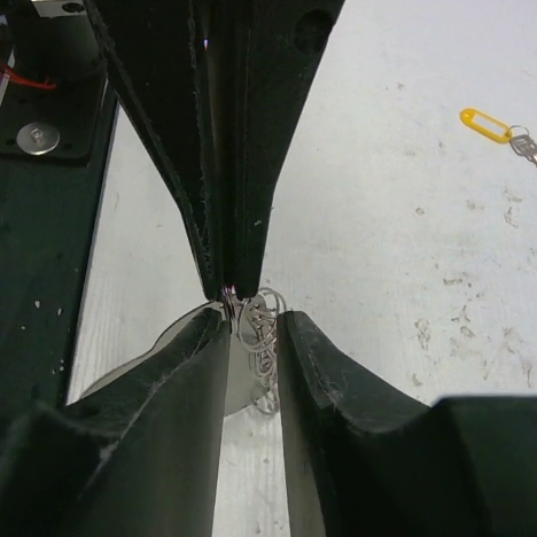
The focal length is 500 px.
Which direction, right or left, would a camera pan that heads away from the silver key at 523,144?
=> left
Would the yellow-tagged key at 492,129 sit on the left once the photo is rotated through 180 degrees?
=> yes
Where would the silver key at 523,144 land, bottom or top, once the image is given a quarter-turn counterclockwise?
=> top
